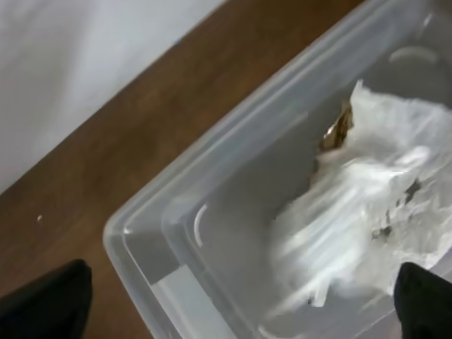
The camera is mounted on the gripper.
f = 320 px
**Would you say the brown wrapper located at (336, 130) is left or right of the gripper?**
Right

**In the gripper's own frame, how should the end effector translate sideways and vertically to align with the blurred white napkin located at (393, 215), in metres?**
Right 0.12 m, down 0.07 m

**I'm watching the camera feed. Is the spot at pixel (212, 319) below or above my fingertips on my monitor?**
Below

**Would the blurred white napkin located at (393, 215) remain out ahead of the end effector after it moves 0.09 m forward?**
Yes

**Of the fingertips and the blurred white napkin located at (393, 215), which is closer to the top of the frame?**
The blurred white napkin located at (393, 215)

